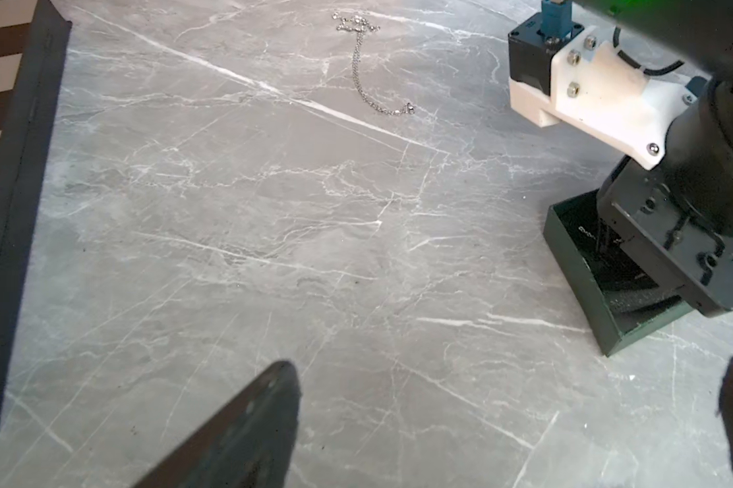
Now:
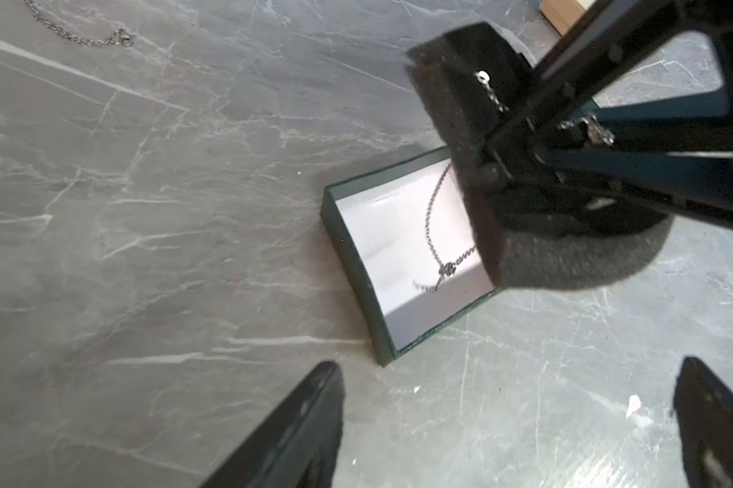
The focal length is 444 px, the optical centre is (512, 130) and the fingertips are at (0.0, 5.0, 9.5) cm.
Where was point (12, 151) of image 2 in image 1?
[359, 182]
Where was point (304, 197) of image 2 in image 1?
[529, 215]
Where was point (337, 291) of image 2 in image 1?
[560, 288]
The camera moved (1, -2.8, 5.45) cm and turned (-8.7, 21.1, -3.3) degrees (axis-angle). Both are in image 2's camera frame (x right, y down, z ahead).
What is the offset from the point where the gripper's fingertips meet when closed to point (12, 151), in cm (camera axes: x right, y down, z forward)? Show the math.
Match in image 1: (359, 182)
Lens distortion: small
With the camera's turn undone = (359, 182) rotated by (8.7, -21.1, 3.3) degrees = (138, 101)
Parallax in x = 138 - 12 = 126 px
Pixels from centre = 138 - 512 = -374 px
Depth = (focal length × move right - pixels from centre × move ahead) / parallax = (444 × 1 - (-374) × 5.45) / 126 = (444 - (-2038.3)) / 126 = 2482.3 / 126 = 19.7 cm
Right of the camera = (x - centre x) × depth / focal length = (12 - 512) × 19.7 / 444 = -22.2 cm
Down from the camera = (y - centre y) × depth / focal length = (151 - 130) × 19.7 / 444 = 0.9 cm
Offset = (right, down, depth) - fingertips = (-22.2, 0.9, 19.7) - (0.0, 5.0, 9.5) = (-22.2, -4.1, 10.2) cm
Between the fingers? no
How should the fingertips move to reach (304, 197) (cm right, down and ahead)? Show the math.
Match in image 1: (529, 215)
Lens distortion: small
With the camera's turn undone = (529, 215) rotated by (8.7, -21.1, 3.3) degrees = (358, 145)
Parallax in x = 358 - 304 = 54 px
Pixels from centre = 358 - 512 = -154 px
Depth = (focal length × move right - pixels from centre × move ahead) / parallax = (444 × 1 - (-154) × 5.45) / 54 = (444 - (-839.3)) / 54 = 1283.3 / 54 = 23.8 cm
Right of the camera ≈ -11.1 cm
Down from the camera ≈ 3.3 cm
Offset = (right, down, depth) - fingertips = (-11.1, 3.3, 23.8) - (0.0, 5.0, 9.5) = (-11.1, -1.7, 14.3) cm
Between the fingers? no
